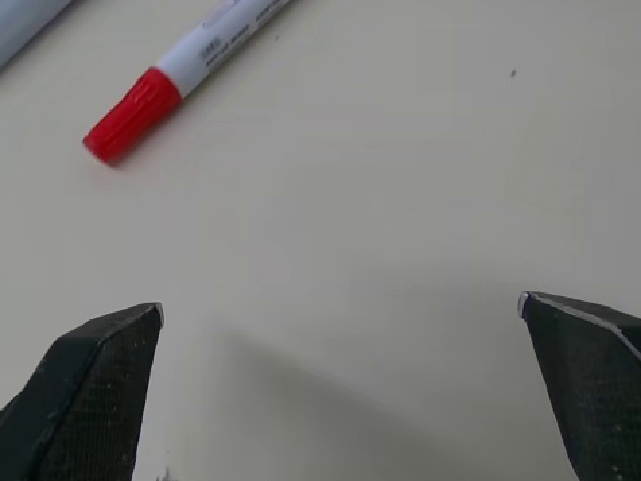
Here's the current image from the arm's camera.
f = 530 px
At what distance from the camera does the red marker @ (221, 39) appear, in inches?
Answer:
Approx. 6.6 inches
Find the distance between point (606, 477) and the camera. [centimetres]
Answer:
Approx. 7.7 centimetres
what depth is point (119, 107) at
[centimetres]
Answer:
Approx. 15.8 centimetres
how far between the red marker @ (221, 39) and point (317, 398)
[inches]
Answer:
Approx. 4.5 inches
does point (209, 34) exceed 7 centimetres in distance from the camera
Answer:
Yes
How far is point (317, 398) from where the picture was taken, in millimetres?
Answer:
Approx. 117 millimetres
